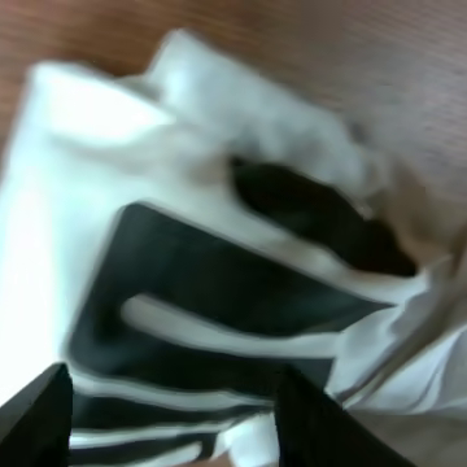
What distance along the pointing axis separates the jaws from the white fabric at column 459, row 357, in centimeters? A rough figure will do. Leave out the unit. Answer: 3
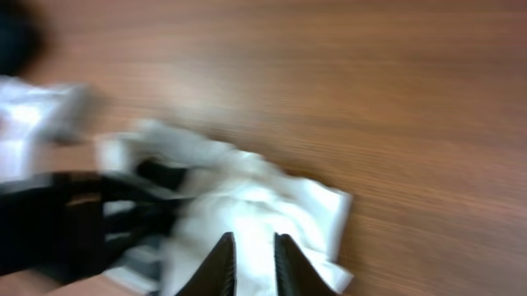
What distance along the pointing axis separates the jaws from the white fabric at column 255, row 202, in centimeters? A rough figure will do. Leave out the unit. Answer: 12
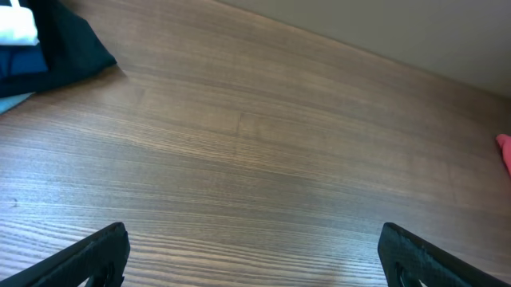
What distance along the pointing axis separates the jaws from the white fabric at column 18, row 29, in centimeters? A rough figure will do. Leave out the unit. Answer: 25
